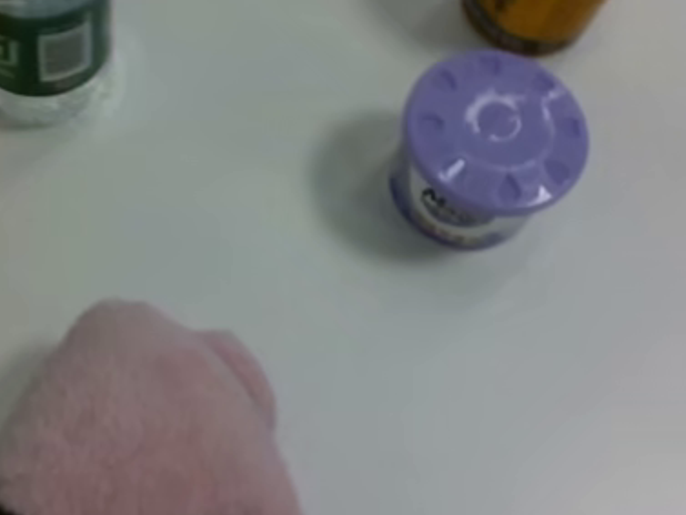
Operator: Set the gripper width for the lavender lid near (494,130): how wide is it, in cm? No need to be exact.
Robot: 7cm
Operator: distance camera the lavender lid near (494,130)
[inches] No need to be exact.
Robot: 17in
